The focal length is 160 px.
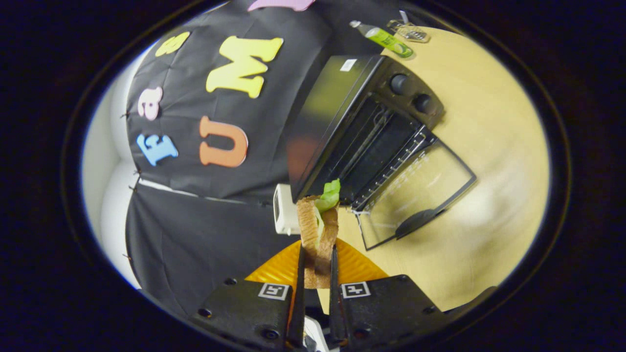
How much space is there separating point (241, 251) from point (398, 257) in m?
0.907

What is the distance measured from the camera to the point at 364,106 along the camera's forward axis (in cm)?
20.3

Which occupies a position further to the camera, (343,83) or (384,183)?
(384,183)

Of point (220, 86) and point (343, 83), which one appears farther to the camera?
point (220, 86)

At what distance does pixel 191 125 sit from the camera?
612 millimetres

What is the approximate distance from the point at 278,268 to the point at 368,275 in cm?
5.6

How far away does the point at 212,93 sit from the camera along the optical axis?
0.515 meters

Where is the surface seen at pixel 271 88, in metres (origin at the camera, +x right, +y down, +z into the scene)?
(-0.191, -0.452, 0.545)

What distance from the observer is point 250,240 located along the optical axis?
2.974 ft

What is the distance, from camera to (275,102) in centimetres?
59.4

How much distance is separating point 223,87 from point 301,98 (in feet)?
1.243

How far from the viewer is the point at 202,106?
0.552 m

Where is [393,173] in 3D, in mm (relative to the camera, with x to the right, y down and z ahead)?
(168, -21, 323)

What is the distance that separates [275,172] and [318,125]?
0.664 m

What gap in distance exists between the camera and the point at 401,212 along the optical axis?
29.8 centimetres

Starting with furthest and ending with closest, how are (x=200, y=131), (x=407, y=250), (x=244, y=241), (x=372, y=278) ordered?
(x=244, y=241), (x=200, y=131), (x=407, y=250), (x=372, y=278)

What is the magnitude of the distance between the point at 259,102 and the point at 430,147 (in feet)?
2.178

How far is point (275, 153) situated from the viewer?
78.8 centimetres

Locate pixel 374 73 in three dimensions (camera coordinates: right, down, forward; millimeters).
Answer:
(70, -154, 142)

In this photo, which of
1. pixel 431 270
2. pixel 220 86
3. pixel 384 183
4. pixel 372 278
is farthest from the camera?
pixel 220 86

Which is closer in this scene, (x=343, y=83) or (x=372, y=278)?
(x=372, y=278)

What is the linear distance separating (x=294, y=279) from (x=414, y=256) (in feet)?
0.924

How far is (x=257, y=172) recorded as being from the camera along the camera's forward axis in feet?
2.858
